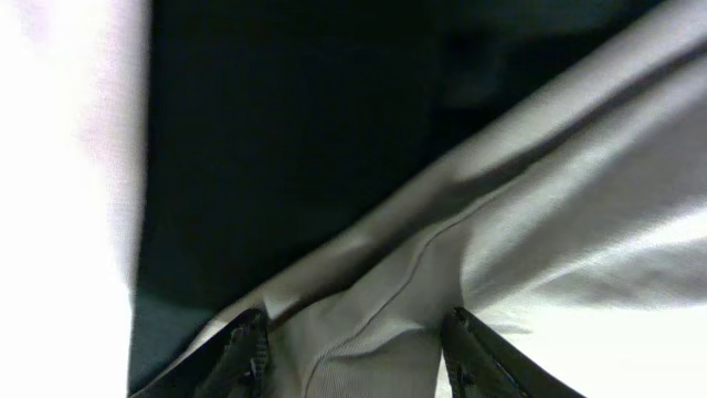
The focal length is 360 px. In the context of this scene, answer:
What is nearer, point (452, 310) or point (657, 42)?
point (657, 42)

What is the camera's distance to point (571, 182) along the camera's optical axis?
0.074 meters

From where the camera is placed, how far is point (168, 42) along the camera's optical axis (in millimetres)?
62

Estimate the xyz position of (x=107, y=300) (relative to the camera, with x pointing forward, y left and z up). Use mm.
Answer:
(87, 61, -25)

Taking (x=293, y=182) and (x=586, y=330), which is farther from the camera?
(x=586, y=330)

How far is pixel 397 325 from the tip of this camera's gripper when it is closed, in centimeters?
1.4

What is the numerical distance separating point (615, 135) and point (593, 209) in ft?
0.054

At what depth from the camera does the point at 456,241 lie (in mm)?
80

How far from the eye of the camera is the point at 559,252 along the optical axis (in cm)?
8.3

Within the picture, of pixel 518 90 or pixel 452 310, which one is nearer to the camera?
pixel 518 90

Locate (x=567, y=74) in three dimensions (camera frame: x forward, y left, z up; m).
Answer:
(0.067, -0.039, 0.023)

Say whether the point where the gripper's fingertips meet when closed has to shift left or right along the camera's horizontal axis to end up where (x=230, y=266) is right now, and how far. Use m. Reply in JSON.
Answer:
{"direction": "left", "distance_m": 0.029}

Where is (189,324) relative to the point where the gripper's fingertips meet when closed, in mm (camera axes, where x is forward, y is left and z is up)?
(1, 44, 0)

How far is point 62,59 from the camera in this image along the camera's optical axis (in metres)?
0.062

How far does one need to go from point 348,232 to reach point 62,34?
64mm

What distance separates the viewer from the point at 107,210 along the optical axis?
0.076 m

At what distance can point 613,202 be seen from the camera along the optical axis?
0.249 feet

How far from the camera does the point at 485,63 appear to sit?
6.7cm

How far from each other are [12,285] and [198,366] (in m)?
0.056

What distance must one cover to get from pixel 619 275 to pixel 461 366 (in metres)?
0.047

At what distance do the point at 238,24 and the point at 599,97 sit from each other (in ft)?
0.223

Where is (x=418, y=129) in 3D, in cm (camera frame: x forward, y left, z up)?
(7.2, -1.2, 1.4)

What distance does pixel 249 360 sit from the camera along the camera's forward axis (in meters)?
0.080
